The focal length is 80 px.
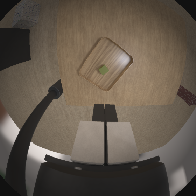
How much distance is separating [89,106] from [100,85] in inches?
39.08

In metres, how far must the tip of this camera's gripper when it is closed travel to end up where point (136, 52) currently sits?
0.374

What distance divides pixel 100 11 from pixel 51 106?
1.674m

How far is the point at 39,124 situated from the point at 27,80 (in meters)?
1.432

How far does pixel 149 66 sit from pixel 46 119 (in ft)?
7.286

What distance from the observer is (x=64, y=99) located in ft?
4.247

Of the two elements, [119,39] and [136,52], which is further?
[136,52]

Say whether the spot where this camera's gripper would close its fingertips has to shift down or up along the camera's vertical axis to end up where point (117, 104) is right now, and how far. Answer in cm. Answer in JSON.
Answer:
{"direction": "down", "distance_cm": 2.5}

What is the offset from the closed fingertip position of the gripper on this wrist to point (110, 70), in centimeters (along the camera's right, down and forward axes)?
(5.8, -15.6, 26.0)

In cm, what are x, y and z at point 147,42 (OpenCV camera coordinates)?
(26.0, -29.4, 27.1)

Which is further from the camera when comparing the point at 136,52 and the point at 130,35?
the point at 136,52

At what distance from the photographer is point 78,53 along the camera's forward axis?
12.87 inches

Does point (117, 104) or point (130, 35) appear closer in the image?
point (130, 35)

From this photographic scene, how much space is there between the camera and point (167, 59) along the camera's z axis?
30.0cm

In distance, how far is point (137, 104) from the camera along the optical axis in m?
0.482

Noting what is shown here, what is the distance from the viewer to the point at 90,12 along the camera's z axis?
203mm

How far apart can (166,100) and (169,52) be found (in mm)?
385

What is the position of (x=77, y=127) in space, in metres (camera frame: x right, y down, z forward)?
(-0.489, 0.698, 1.711)

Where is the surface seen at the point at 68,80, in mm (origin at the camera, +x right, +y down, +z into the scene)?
(-164, -97, 404)

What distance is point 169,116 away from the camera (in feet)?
5.119

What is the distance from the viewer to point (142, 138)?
6.851 feet

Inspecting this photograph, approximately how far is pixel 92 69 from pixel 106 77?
0.265 ft

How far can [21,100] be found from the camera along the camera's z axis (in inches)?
53.69

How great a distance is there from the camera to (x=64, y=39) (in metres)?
0.283
